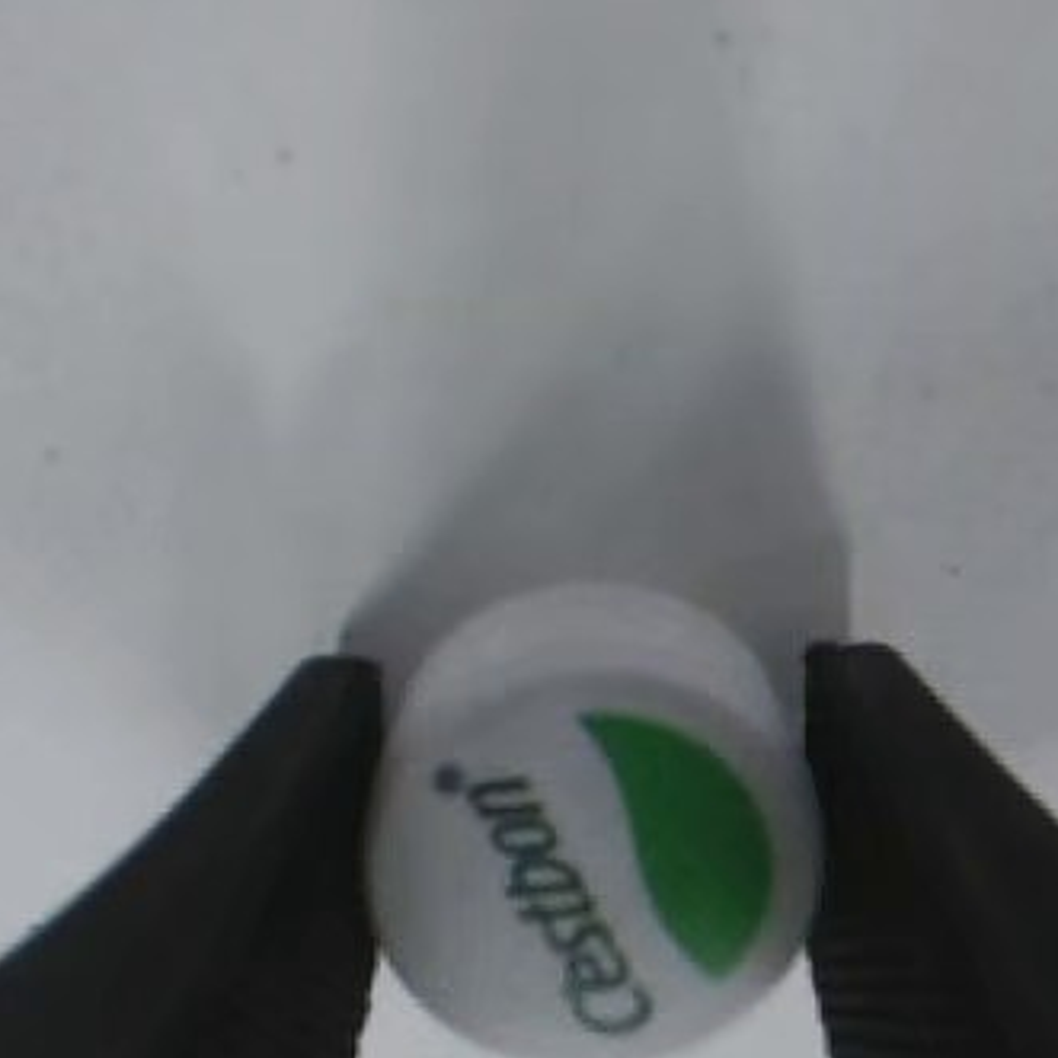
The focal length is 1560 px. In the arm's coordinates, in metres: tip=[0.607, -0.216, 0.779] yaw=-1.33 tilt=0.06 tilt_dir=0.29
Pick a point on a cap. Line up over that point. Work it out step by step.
Cap: pixel (592, 819)
Spot straight below the gripper: (599, 773)
Gap right in the image ≈ 0.000 m
Gap up in the image ≈ 0.007 m, after correcting for the viewing angle (in raw pixels, the point is below the landing spot)
Image right, in the arm's axes = (cos(yaw), sin(yaw)) = (cos(-1.33), sin(-1.33)) = (0.238, -0.971)
Image up, in the arm's axes = (-sin(yaw), cos(yaw)) = (0.971, 0.238)
Move = gap right · image right + gap up · image up = 0.000 · (0.238, -0.971) + 0.007 · (0.971, 0.238) = (0.007, 0.002) m
Target = tip + move = (0.607, -0.216) + (0.007, 0.002) = (0.614, -0.214) m
Length of the move = √(0.007² + 0.002²) = 0.007 m
Lined up already (within 0.02 m)? 0.007 < 0.02, so yes
